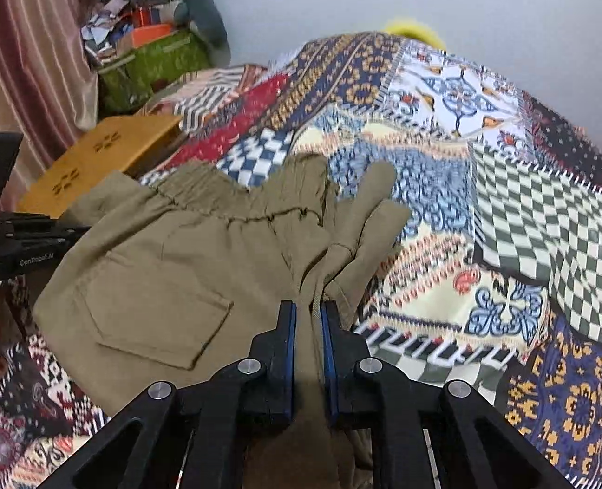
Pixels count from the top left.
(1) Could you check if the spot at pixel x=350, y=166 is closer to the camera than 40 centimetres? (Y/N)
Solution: Y
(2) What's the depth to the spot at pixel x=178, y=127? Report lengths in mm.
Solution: 539
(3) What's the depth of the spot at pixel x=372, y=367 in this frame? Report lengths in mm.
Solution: 75
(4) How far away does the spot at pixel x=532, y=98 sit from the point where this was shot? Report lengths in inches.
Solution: 11.8
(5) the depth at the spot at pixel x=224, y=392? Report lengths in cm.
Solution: 6.5
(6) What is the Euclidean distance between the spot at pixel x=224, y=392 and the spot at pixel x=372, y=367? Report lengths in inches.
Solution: 1.6
